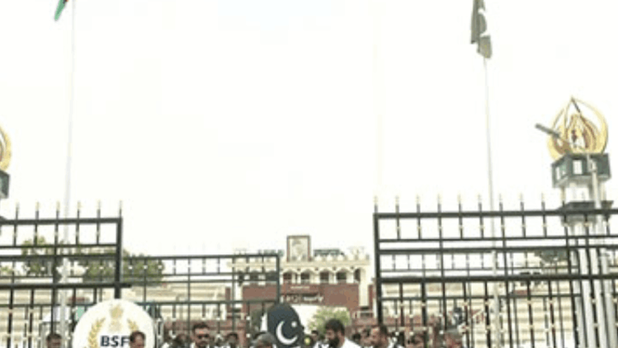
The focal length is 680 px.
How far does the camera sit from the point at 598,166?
1695 centimetres

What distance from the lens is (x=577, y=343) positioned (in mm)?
9937

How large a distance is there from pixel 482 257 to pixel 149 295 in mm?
43452

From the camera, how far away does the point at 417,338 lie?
10.1 meters

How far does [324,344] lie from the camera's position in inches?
353

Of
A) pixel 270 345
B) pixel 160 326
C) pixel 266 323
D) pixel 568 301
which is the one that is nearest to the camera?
pixel 270 345

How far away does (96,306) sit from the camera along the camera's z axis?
30.2 ft

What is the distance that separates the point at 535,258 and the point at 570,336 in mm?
18012

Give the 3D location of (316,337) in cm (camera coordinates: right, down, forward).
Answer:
(12, 275, 1129)

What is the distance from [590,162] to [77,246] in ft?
39.6

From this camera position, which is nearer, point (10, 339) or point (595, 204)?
point (10, 339)

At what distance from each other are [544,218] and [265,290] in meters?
35.5

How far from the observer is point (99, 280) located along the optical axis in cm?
1036

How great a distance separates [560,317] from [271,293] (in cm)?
4383

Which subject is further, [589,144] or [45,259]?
[589,144]

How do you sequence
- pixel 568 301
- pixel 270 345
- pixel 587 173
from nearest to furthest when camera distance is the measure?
pixel 270 345
pixel 587 173
pixel 568 301

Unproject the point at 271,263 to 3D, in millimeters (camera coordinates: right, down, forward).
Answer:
(-3406, 8185, 61638)

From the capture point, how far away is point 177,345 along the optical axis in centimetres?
1123

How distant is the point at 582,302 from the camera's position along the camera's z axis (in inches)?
515

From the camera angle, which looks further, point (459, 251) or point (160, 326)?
point (160, 326)

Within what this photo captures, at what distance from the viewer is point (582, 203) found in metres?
17.0

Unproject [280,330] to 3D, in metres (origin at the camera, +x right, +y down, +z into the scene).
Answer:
(-0.38, 2.12, 9.11)

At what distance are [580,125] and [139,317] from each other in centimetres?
1301
